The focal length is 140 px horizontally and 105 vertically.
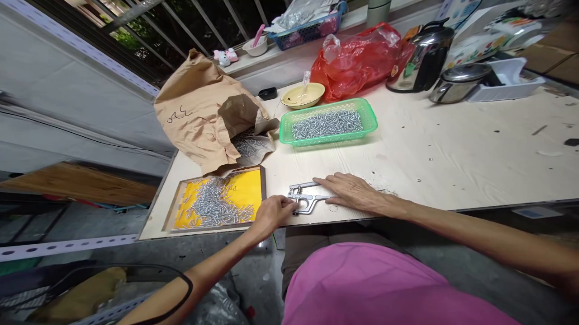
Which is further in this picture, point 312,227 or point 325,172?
point 312,227

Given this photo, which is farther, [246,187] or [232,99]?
[246,187]

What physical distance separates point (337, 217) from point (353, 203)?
0.296 ft

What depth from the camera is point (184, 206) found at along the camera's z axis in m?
0.488

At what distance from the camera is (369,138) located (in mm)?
418

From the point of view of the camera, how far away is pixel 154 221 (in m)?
0.517

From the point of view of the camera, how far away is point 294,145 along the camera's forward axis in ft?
1.510

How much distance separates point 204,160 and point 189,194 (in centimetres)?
16.7

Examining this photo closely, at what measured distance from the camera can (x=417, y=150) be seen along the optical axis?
1.190 feet

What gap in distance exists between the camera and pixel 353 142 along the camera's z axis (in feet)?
1.404

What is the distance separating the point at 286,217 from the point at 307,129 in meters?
0.352

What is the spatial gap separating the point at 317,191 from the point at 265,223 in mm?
173

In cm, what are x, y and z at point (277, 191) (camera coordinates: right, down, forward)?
(-4.4, 11.2, 41.4)

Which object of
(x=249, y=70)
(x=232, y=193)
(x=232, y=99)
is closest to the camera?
(x=232, y=99)

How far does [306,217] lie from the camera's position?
353 mm

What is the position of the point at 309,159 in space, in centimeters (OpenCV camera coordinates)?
(5.2, -1.1, 44.0)

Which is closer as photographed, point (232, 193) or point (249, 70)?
point (232, 193)

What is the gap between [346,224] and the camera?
1.639 feet

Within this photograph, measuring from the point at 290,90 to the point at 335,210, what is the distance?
1.994ft

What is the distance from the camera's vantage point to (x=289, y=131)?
50.5 cm

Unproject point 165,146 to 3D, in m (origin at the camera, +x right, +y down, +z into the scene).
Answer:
(-0.996, -0.173, 1.116)

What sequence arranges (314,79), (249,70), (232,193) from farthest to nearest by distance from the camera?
1. (249,70)
2. (314,79)
3. (232,193)

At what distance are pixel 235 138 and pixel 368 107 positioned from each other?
482 mm
